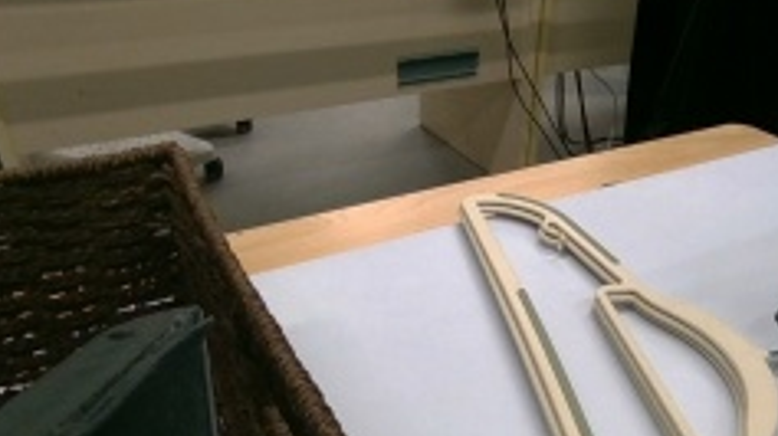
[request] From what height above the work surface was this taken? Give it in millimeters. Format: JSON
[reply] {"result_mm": 245}
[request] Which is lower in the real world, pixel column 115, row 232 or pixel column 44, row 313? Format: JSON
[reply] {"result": "pixel column 44, row 313"}
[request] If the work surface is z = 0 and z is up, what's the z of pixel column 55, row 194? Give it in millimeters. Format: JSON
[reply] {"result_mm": 103}
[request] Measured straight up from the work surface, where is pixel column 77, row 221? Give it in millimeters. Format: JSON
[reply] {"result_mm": 89}
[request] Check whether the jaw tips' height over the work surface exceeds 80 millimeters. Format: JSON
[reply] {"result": true}
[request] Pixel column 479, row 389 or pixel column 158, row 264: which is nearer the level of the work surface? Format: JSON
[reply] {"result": "pixel column 479, row 389"}
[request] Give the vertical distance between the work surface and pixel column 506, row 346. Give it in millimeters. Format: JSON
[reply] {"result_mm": 0}
